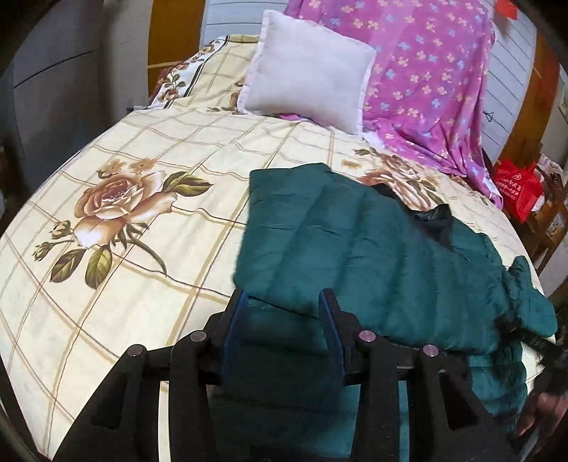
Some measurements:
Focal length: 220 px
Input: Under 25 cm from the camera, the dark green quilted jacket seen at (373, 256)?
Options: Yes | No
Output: Yes
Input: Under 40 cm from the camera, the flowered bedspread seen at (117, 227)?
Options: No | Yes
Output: Yes
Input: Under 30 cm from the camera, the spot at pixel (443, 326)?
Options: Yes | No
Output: Yes
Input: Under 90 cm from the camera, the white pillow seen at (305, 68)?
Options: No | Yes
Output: Yes
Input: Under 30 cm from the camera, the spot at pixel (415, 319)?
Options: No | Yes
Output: Yes
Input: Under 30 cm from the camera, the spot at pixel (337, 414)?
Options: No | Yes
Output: Yes
